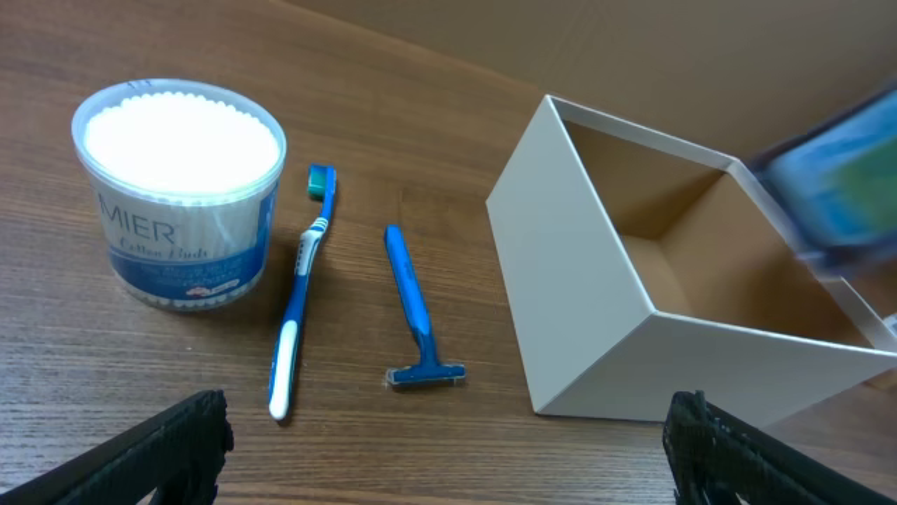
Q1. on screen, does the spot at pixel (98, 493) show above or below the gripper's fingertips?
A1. In the photo, the spot at pixel (98, 493) is below the gripper's fingertips.

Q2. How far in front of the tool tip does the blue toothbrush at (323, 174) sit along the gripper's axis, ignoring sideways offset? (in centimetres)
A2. Approx. 24.0 cm.

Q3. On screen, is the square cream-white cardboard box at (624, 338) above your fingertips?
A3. Yes.

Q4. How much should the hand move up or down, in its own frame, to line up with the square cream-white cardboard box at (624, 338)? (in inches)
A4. It's 2.0 in down.

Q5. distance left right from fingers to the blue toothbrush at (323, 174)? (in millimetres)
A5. It comes to 91 mm left.

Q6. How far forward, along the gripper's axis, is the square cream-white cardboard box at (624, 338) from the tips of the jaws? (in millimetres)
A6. It's 96 mm.

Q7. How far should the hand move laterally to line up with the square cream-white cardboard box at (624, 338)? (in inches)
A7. Something like 3.1 in right.

